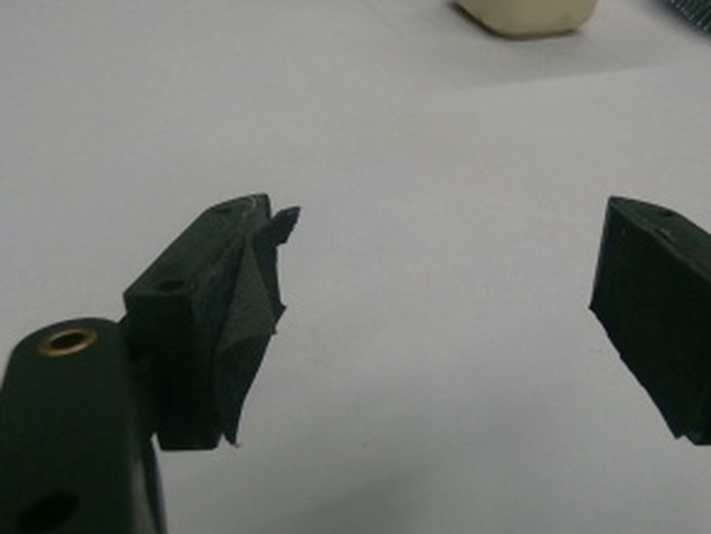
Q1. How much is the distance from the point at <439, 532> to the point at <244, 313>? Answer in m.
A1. 0.071

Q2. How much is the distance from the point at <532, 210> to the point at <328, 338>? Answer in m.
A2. 0.101

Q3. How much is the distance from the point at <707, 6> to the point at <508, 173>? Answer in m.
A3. 0.275

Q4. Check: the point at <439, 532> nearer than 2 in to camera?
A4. nope

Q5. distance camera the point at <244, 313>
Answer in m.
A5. 0.093

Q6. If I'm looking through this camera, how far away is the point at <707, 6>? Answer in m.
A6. 0.359

